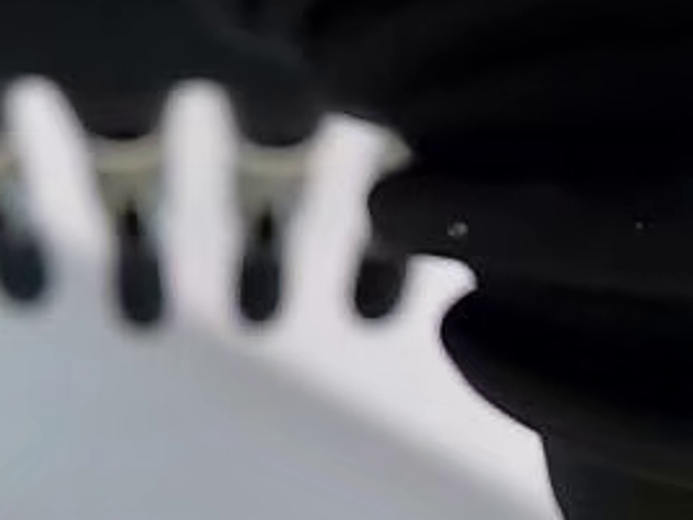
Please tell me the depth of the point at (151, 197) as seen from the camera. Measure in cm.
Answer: about 14.9 cm
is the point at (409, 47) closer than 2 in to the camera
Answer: no
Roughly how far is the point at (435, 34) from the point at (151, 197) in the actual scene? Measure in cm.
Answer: about 8.6 cm
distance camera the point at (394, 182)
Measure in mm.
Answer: about 86 mm
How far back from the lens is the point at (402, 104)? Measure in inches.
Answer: about 3.2 in
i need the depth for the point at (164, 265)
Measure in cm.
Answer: about 17.2 cm
